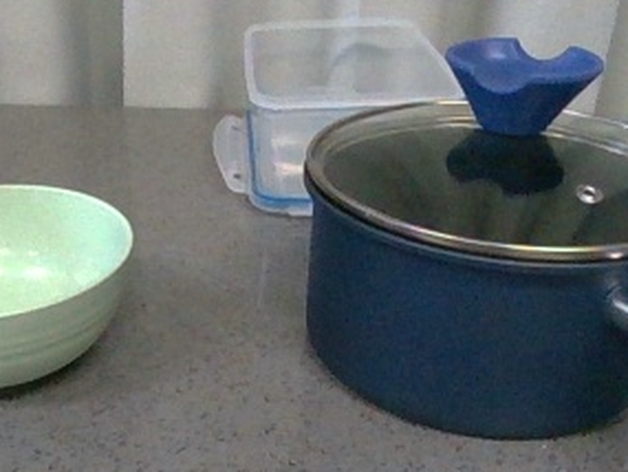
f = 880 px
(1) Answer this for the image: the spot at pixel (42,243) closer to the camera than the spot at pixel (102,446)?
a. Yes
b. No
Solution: b. No
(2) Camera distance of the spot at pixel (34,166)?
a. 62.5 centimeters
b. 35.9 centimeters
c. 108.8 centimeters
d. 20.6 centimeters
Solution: a. 62.5 centimeters
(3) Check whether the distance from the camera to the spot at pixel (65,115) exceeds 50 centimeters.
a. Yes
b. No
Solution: a. Yes
